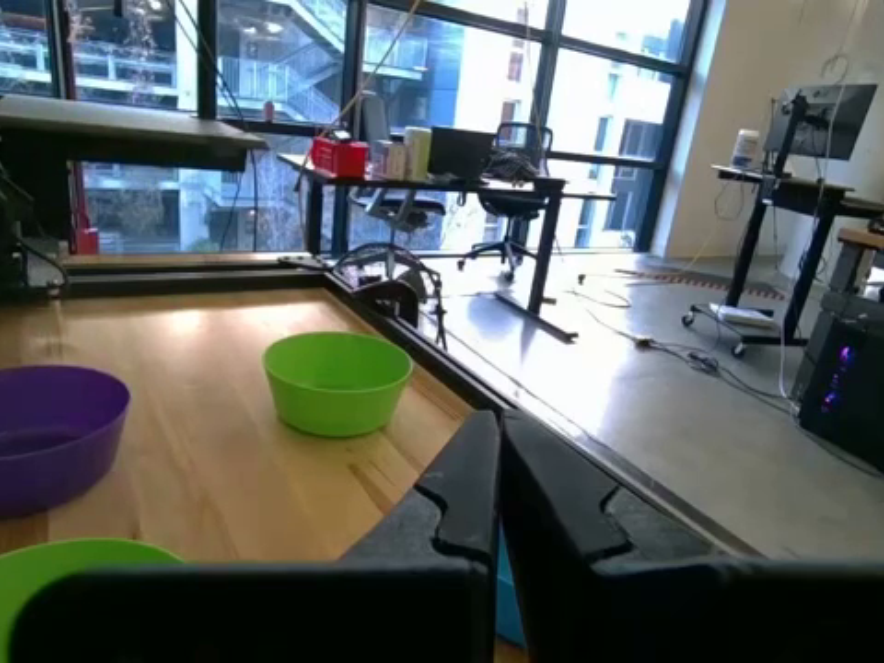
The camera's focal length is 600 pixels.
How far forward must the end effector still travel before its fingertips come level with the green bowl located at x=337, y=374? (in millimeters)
383 mm from the fingertips.
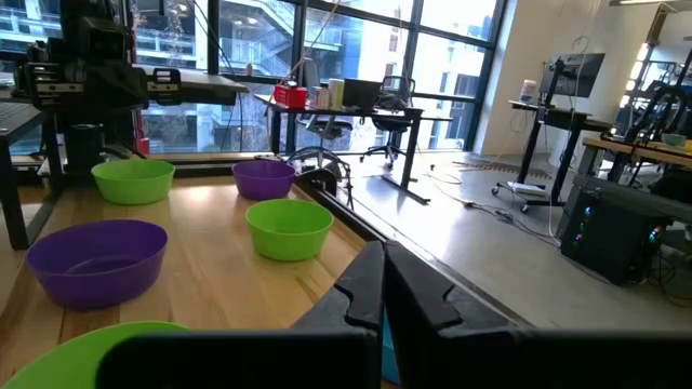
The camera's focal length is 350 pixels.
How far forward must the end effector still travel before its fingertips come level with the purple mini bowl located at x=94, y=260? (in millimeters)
241 mm from the fingertips.
